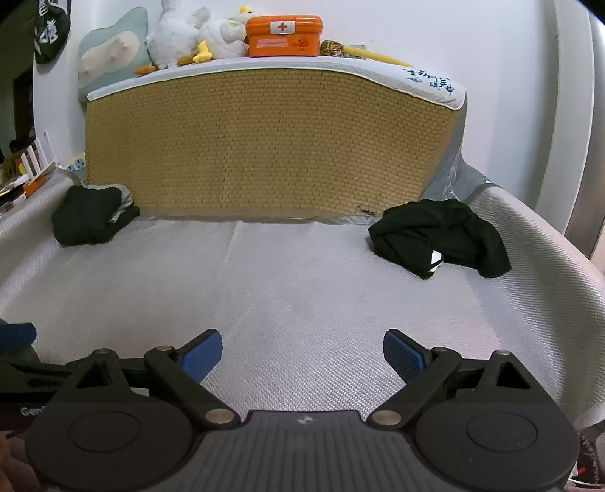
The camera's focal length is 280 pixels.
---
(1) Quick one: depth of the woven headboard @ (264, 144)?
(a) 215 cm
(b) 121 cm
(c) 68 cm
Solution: (c)
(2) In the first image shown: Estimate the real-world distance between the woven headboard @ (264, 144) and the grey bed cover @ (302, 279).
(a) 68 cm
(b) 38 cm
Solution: (b)
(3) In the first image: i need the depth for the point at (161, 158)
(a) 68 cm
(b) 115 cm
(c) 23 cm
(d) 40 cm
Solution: (a)
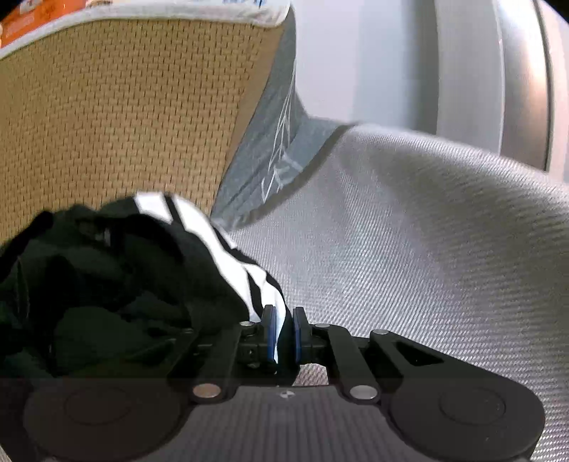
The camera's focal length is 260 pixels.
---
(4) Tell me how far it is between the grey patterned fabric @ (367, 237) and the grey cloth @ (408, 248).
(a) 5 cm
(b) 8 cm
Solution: (a)
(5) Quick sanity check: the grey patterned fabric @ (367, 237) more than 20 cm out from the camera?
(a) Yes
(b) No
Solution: (a)
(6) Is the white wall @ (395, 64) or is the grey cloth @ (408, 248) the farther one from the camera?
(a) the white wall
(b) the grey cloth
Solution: (a)
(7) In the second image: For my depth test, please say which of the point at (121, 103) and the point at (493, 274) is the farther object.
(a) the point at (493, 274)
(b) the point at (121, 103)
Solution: (b)
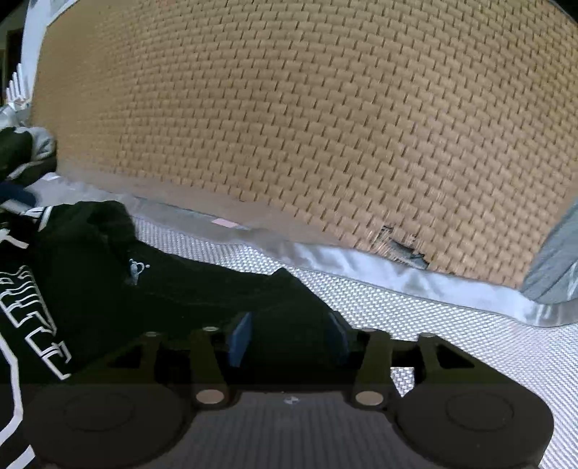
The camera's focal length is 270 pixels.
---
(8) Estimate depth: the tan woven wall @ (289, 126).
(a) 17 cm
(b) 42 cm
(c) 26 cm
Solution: (c)
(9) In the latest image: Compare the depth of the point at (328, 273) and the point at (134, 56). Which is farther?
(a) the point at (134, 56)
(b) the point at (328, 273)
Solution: (a)
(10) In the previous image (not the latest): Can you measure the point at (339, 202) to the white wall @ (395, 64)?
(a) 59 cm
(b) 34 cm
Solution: (a)
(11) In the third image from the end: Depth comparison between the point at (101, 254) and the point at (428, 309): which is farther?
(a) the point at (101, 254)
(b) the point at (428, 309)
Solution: (a)
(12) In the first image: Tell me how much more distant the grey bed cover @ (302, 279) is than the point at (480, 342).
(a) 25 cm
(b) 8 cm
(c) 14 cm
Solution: (c)
